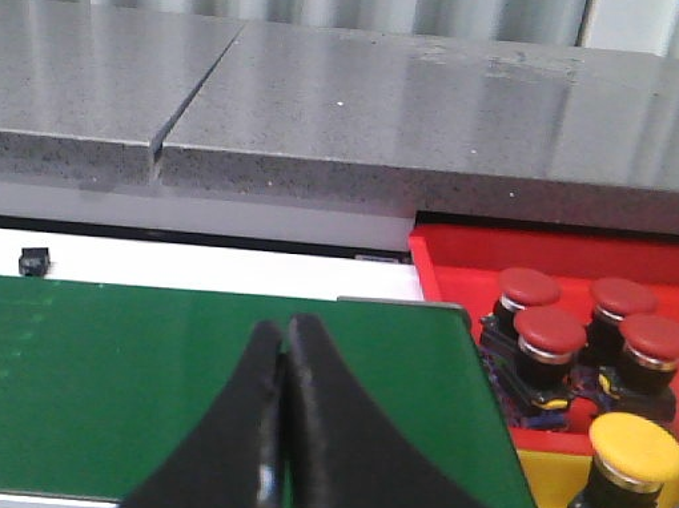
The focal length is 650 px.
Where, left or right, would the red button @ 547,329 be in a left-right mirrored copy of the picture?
left
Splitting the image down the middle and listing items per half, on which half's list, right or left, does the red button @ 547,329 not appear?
left
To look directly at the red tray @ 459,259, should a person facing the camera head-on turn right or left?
left
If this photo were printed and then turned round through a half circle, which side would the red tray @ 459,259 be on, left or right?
left
